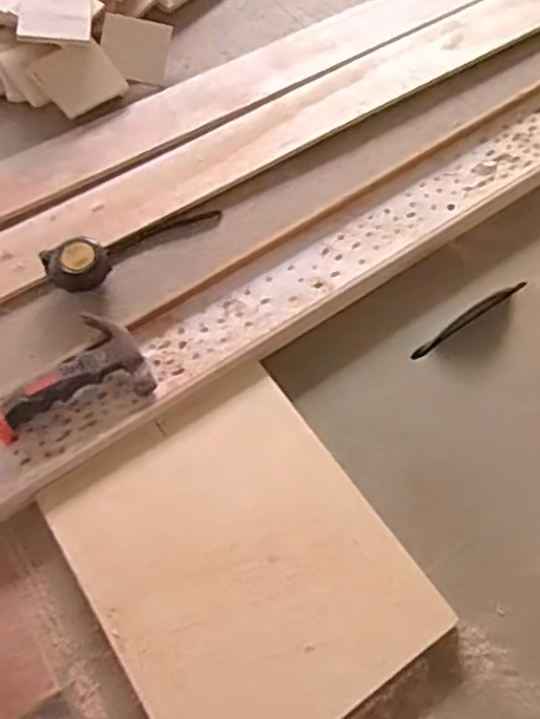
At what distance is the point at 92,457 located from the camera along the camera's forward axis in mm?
704

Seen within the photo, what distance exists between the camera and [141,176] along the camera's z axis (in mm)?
885

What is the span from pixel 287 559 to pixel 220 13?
0.767 metres

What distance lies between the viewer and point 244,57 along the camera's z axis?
3.117 feet

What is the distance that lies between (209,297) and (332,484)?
0.810 ft

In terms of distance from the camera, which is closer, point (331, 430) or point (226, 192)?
point (331, 430)

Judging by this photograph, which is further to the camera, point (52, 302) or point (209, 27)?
point (209, 27)

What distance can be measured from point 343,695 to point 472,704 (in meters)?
0.105

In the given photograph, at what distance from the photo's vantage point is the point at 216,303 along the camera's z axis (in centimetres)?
77.4

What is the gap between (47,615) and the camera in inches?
25.77

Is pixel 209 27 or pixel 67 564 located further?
pixel 209 27

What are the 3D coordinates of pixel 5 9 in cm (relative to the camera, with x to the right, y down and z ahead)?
(-34.4, -45.8, 93.3)

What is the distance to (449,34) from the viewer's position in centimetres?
93.8

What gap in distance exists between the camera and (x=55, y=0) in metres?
0.920

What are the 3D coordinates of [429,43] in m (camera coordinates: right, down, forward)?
(0.212, -0.423, 0.933)

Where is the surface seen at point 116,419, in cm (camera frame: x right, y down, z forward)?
(-15.1, 5.7, 72.0)

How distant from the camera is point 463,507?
66.5 cm

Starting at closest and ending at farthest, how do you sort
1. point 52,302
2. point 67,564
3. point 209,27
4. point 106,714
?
point 106,714
point 67,564
point 52,302
point 209,27

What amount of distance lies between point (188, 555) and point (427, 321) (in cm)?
33.8

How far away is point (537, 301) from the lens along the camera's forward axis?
76.1 centimetres

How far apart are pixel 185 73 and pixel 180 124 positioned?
0.309ft

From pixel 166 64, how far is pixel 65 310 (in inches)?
15.10

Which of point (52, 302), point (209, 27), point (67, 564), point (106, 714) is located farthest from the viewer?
point (209, 27)
